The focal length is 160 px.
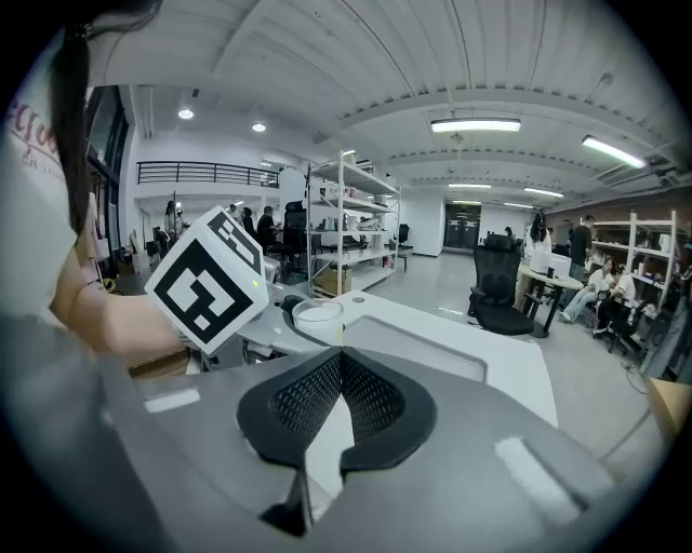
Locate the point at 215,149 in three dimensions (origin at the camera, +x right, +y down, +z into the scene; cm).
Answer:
(-386.9, -363.2, 334.6)

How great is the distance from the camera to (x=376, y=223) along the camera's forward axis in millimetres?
2129

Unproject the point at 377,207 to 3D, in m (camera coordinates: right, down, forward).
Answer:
(0.364, -0.753, 1.815)

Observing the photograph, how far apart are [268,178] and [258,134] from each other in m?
1.64

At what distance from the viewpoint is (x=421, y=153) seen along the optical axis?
2293mm

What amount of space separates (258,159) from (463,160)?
19.518ft

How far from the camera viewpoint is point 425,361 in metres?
0.24

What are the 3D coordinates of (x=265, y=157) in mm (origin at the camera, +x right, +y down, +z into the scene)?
(-2881, -4091, 4737)

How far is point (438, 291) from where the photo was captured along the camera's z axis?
2185 millimetres

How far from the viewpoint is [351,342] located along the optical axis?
29.6cm

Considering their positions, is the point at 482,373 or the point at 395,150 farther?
the point at 395,150

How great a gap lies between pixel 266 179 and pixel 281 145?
4.395 feet

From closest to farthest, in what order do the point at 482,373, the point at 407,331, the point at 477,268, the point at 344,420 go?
the point at 344,420
the point at 482,373
the point at 407,331
the point at 477,268

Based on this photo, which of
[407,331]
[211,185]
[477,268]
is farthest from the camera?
[211,185]

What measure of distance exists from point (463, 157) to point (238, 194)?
19.826 ft

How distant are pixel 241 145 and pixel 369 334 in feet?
21.26

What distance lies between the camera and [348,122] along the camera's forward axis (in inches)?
58.17

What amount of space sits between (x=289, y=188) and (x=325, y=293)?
5038mm

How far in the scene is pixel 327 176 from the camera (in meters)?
1.57

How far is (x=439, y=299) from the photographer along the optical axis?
1.92 metres

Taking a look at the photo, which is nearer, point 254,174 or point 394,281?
point 394,281

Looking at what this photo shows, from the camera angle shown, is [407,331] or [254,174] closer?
[407,331]

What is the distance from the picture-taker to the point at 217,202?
438.0cm
